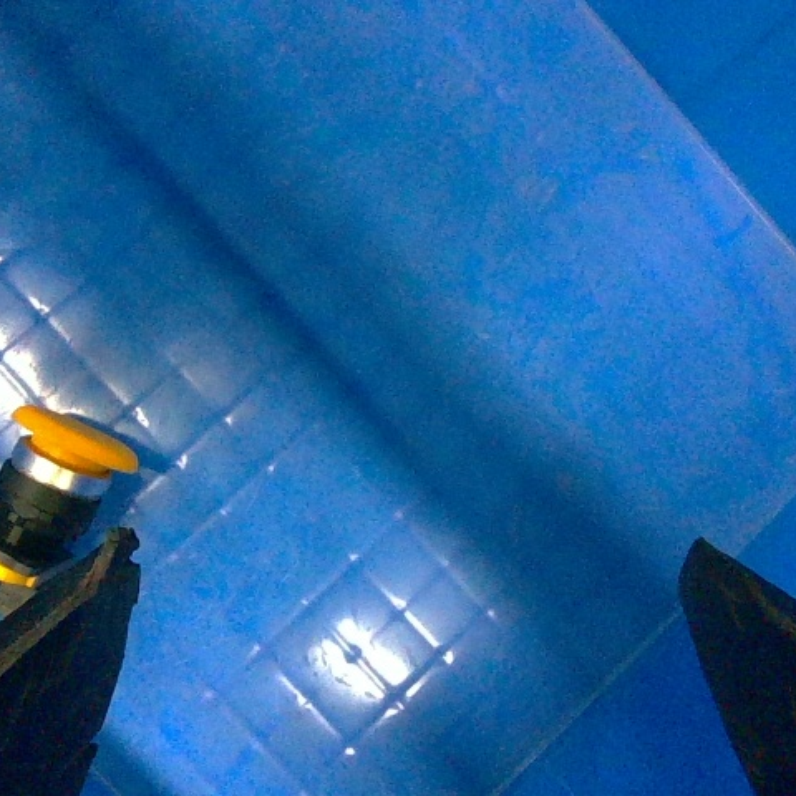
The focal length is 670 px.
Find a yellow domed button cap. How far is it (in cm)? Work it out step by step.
Pixel: (63, 440)
Edges: (13, 415), (130, 473)
Size in pixels = √((130 − 13)² + (473 − 415)²) = 131 px
True size ≈ 3.6 cm
Distance = focal length × true size ÷ size in pixels = 670 × 3.6 ÷ 131 = 18.4 cm
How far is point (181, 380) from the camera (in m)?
0.220
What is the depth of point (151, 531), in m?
0.217
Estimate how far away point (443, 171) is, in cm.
22.5
